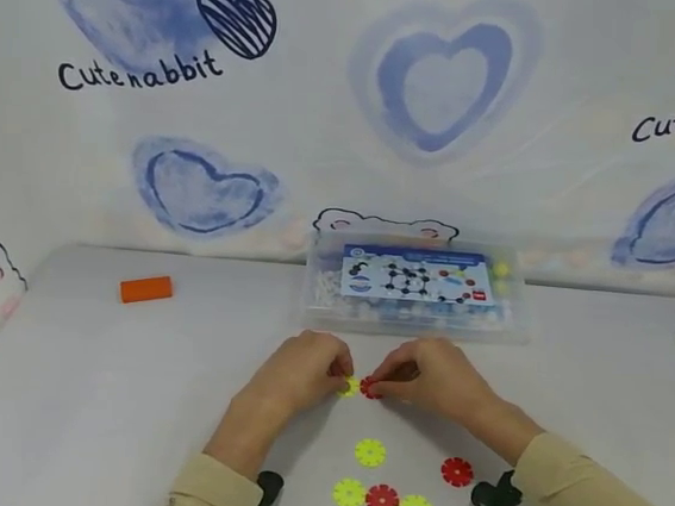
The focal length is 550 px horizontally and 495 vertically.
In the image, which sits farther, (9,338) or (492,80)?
(9,338)

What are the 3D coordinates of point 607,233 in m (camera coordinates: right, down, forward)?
(0.360, -0.028, 0.726)

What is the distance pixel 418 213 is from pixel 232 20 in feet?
1.111

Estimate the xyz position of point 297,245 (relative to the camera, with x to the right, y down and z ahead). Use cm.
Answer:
(-5.5, -1.2, 77.0)

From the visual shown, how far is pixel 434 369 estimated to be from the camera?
0.551m

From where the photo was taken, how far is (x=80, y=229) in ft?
2.386

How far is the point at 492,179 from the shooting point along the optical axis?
0.648 metres

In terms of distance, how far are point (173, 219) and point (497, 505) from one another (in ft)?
1.727

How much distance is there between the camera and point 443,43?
0.504 m

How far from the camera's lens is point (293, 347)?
54.1 cm

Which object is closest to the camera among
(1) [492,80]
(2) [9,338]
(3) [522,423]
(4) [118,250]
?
(3) [522,423]

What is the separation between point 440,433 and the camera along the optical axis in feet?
1.847

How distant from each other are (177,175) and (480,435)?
0.458 m

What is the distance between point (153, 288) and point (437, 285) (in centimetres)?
36.3

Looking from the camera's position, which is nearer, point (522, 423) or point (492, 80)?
point (522, 423)

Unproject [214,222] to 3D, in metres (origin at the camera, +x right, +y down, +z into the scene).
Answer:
(-0.161, -0.044, 0.725)

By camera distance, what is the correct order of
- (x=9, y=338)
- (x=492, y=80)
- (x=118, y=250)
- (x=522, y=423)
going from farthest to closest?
(x=118, y=250)
(x=9, y=338)
(x=492, y=80)
(x=522, y=423)

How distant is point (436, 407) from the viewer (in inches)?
21.49

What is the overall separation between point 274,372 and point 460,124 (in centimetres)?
33.5

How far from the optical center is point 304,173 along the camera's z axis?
66.1 cm

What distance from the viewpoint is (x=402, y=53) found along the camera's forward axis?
1.631ft

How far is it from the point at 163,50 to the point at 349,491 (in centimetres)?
50.0
